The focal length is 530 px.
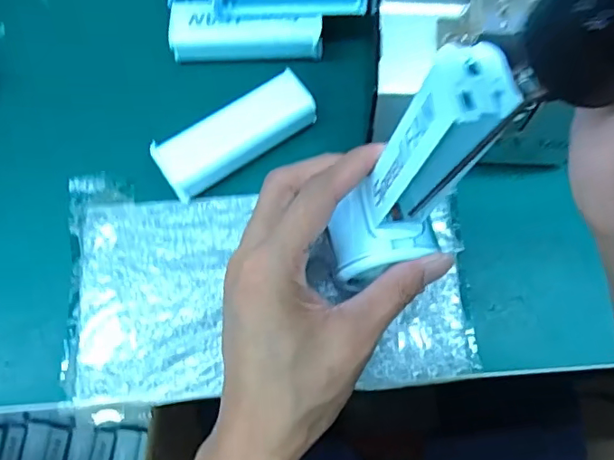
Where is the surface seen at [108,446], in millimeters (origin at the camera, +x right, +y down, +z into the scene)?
(-292, 318, 780)

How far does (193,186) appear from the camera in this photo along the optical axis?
1.076 ft

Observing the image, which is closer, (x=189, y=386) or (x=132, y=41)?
(x=189, y=386)

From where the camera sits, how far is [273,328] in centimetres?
23.7

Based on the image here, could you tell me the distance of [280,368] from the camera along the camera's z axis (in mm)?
236

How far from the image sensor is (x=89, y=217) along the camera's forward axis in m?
0.334

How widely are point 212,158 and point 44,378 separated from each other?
160mm

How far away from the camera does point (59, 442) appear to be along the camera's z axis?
30.81 inches

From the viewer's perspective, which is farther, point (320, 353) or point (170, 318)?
point (170, 318)

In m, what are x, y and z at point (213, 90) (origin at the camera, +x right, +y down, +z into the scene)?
(-0.076, -0.115, 0.433)

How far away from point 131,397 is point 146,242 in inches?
3.57

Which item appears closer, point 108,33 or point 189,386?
point 189,386

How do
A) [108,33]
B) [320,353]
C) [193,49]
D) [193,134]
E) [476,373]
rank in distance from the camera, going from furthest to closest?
[108,33] > [193,49] > [193,134] > [476,373] > [320,353]

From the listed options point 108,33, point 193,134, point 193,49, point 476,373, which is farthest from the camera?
point 108,33

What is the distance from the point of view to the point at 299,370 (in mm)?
237

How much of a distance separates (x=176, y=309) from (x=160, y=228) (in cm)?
5.3

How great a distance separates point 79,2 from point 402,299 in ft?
1.112

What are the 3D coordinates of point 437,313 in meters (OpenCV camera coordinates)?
(0.075, 0.048, 0.306)

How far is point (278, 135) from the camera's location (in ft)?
1.108

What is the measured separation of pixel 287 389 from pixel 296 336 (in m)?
0.024

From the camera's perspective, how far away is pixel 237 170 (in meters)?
0.340

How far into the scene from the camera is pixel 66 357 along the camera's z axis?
0.307 metres

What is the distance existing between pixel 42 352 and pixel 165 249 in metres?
0.091
